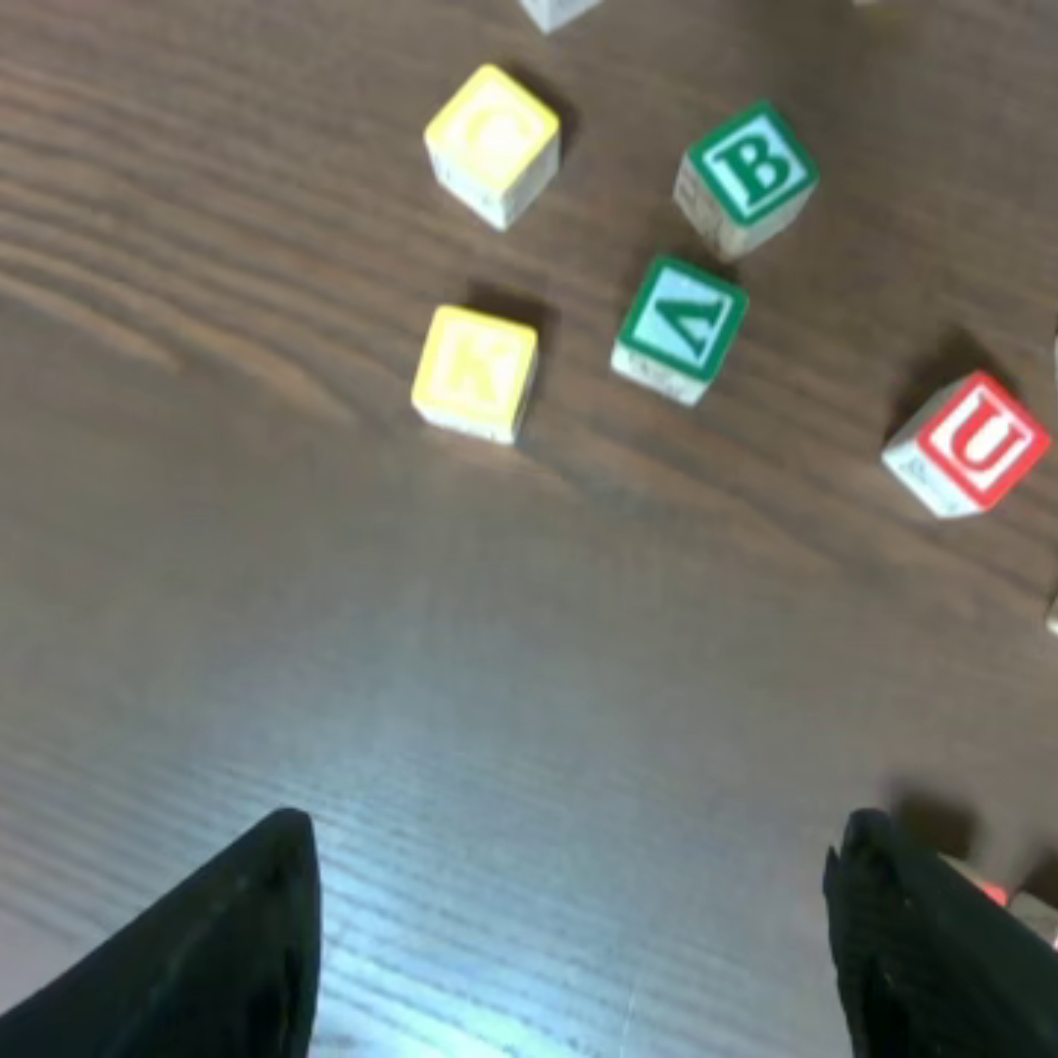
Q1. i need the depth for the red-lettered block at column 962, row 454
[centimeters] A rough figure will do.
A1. It's about 27 centimeters away.

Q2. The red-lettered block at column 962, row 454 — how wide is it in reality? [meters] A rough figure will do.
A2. 0.04 meters wide.

